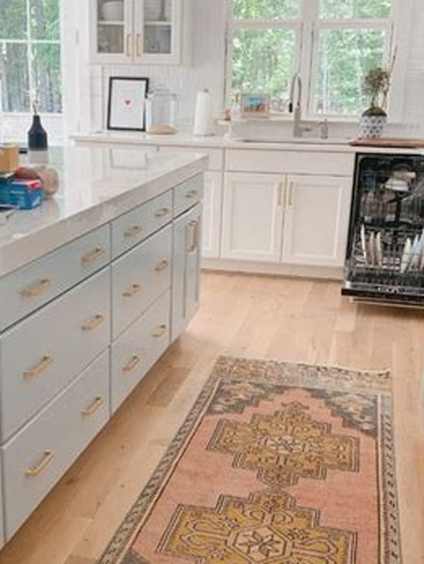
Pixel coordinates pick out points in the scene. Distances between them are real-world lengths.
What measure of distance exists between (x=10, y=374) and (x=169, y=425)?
1169mm

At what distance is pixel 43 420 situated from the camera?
211 centimetres

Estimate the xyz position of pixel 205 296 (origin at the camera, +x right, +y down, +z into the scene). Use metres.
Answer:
(-0.04, 0.09, 4.65)

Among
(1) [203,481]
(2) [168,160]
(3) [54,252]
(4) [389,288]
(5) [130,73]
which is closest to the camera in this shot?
(3) [54,252]

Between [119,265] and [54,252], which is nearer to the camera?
[54,252]

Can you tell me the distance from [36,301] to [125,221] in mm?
758

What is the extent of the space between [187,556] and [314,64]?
3.97 metres

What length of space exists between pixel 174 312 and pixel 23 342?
161 centimetres

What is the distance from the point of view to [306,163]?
190 inches

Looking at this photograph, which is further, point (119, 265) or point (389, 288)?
point (389, 288)

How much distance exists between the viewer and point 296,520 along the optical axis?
233cm

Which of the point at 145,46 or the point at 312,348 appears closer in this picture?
the point at 312,348

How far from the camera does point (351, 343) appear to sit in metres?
3.93

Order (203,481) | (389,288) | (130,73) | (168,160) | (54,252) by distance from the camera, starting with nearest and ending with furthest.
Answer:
(54,252), (203,481), (168,160), (389,288), (130,73)

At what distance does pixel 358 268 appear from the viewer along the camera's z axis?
4.55 meters

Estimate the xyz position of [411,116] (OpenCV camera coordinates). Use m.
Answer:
(1.30, -1.08, 5.18)

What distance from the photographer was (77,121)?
224 inches

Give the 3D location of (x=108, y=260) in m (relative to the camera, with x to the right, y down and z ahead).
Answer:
(-0.34, -0.07, 2.54)

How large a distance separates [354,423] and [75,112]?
3577 millimetres

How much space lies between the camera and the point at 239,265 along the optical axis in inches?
203

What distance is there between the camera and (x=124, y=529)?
2245 mm

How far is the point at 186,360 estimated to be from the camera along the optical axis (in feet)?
11.9

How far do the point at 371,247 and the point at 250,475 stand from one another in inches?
96.0
